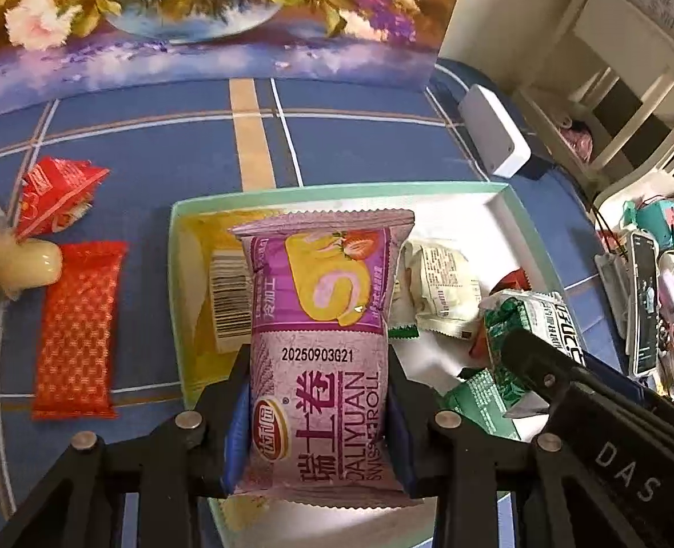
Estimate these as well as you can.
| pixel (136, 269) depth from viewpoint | 20.0 centimetres. |
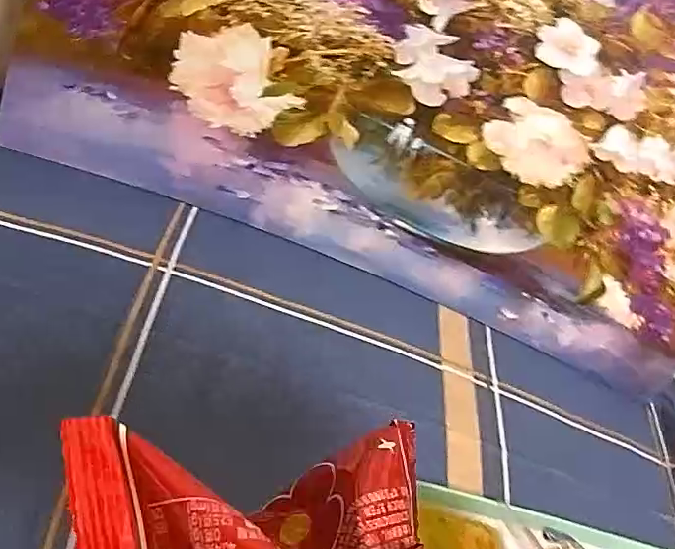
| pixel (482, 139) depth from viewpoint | 39.2 centimetres. |
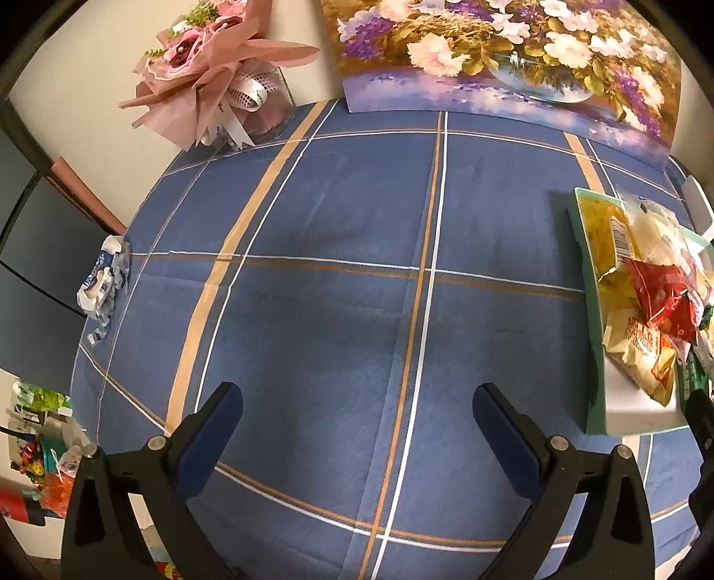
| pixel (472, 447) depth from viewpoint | 16.1 centimetres. |
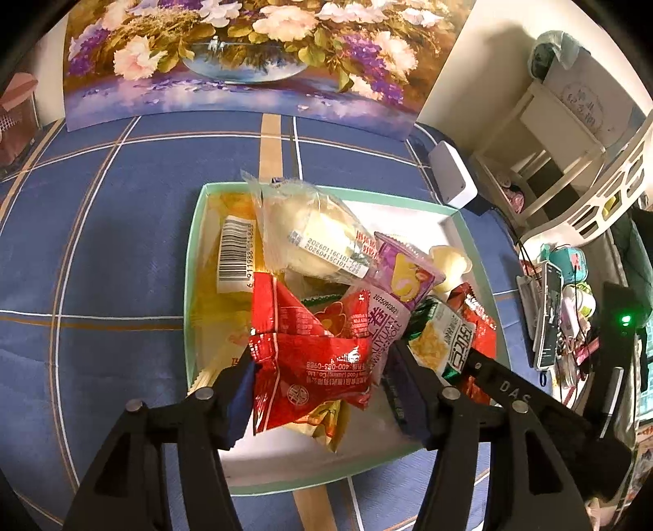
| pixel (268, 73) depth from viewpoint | 24.0 centimetres. |
